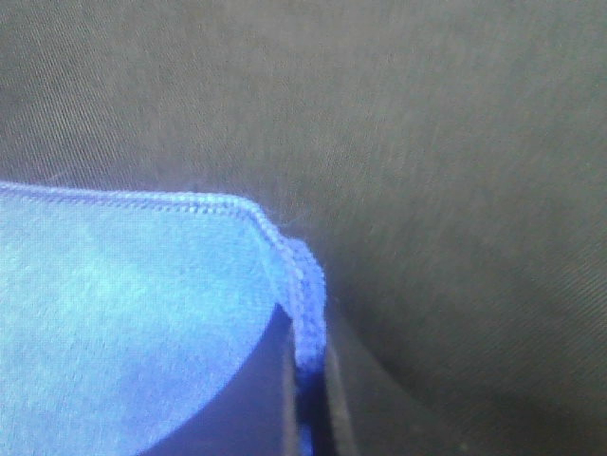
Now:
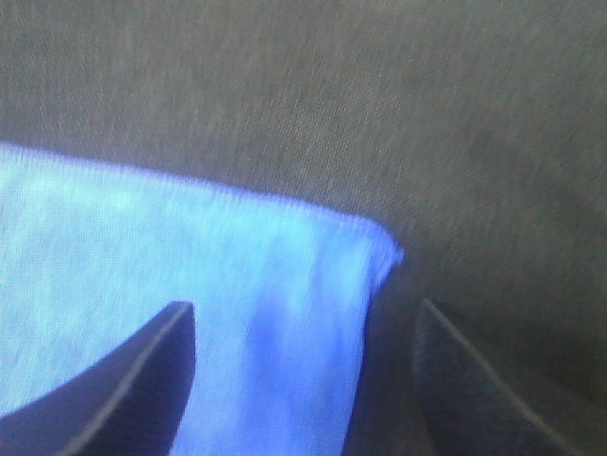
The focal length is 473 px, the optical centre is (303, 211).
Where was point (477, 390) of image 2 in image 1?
on the gripper
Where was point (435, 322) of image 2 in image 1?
on the gripper
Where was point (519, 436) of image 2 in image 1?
on the gripper
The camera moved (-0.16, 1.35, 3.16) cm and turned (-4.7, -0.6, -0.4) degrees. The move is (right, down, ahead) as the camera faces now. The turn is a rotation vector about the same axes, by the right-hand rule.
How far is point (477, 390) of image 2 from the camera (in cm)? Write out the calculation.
Match in image 1: it moves with the camera, so can't triangulate
Estimated depth ≈ 8.5 cm
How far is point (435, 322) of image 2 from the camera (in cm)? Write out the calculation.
Match in image 1: it moves with the camera, so can't triangulate
Estimated depth ≈ 10.4 cm
